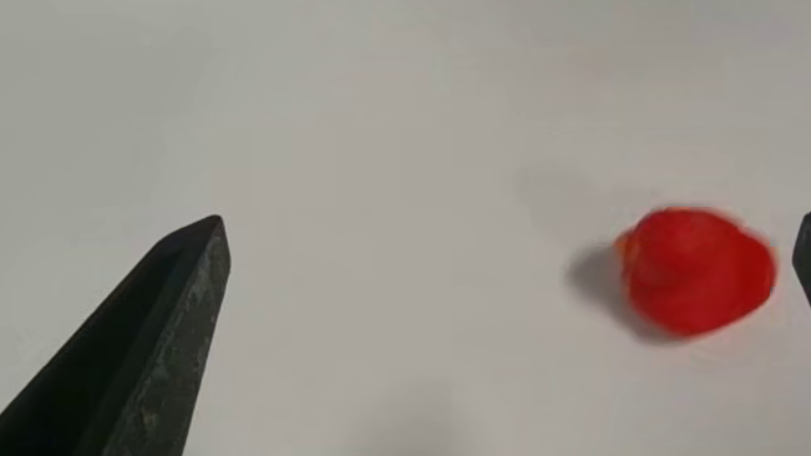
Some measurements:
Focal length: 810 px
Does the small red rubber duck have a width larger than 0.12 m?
Nope.

